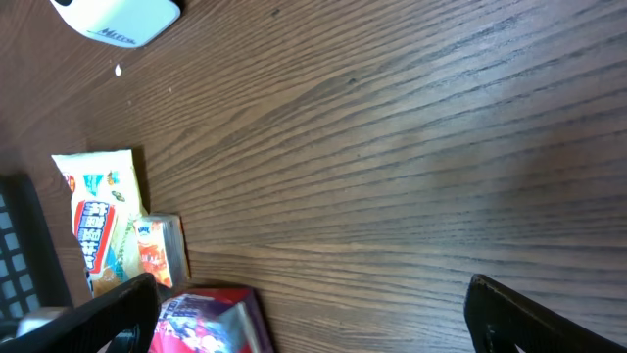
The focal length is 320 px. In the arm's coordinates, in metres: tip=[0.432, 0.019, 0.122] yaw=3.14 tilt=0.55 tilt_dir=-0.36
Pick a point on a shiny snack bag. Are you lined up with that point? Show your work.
Shiny snack bag: at (99, 172)
Where the gripper would land: (413, 187)
Error right in the image ~ -0.333 m
Error up in the image ~ -0.025 m, after correcting for the viewing angle (in raw pixels, the point is above the landing spot)
Image right, in the arm's axes = (cos(yaw), sin(yaw)) = (cos(3.14), sin(3.14)) = (-1.000, 0.002)
Image up, in the arm's axes = (-sin(yaw), cos(yaw)) = (-0.002, -1.000)
Move = error right * image right + error up * image up = -0.333 * (-1.000, 0.002) + (-0.025) * (-0.002, -1.000) = (0.333, 0.024) m
Target = tip + move = (0.432, 0.019) + (0.333, 0.024) = (0.765, 0.043) m
Distance to move = sqrt(0.333**2 + 0.024**2) = 0.334 m
Lined up (within 0.02 m)? 0.334 >= 0.02, so no
